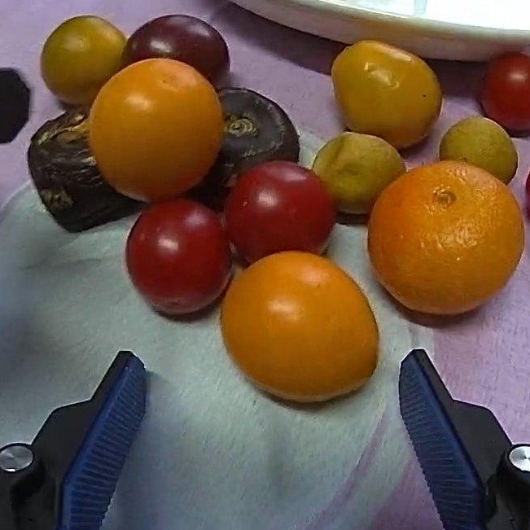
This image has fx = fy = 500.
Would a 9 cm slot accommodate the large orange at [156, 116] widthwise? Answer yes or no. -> yes
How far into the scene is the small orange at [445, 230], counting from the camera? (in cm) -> 12.0 cm
